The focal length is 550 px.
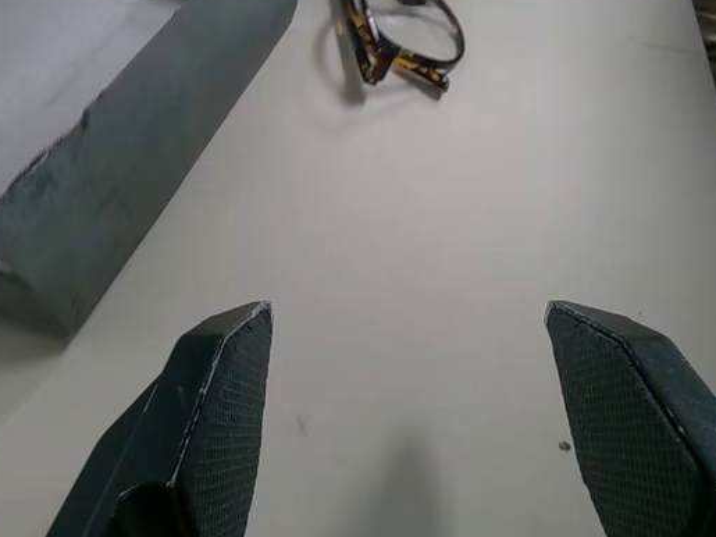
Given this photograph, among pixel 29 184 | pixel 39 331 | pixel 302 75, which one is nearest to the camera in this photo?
pixel 29 184

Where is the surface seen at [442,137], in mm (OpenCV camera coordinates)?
(29, -46, 192)

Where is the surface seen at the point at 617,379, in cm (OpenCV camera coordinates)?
(3.6, 1.5, 7.6)

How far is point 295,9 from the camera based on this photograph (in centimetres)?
23.5

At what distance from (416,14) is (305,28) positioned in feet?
0.16

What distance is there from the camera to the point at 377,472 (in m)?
0.13

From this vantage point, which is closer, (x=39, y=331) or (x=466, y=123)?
(x=39, y=331)

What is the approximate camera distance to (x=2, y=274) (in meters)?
0.12

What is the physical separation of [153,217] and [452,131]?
104mm

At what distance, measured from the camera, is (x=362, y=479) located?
125mm

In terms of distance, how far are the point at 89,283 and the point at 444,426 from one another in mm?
94

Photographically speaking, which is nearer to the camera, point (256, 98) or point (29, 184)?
point (29, 184)

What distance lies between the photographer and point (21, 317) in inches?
5.55

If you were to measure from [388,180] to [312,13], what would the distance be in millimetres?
100

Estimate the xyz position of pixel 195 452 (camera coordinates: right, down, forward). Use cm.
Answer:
(-1.9, 2.1, 6.4)

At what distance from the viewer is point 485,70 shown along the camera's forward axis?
8.37 inches

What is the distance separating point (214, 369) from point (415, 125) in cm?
14.4

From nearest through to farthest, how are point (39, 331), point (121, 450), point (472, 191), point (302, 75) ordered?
point (121, 450) → point (39, 331) → point (472, 191) → point (302, 75)

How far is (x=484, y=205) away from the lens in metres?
0.17

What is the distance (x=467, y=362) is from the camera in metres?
0.14

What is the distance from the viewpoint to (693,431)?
0.203ft

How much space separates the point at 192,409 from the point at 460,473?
0.08 m
